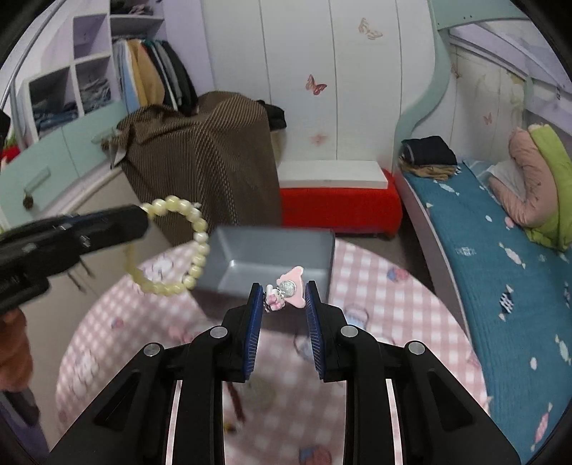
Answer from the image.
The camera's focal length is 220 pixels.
Q: What margin of depth does the grey tin at <271, 259> have over the point at <235, 415>?
A: Around 12.9 cm, I think.
Q: Can you tell how far the table at <379, 296> is from the camera?
A: Looks like 24.0 cm.
Q: Which is more close to camera, the point at <458, 162> or the small pink charm at <289, 291>?
A: The closer one is the small pink charm at <289, 291>.
Q: How far from the camera would you say the point at <188, 299> is?
A: I'd estimate 27.1 cm.
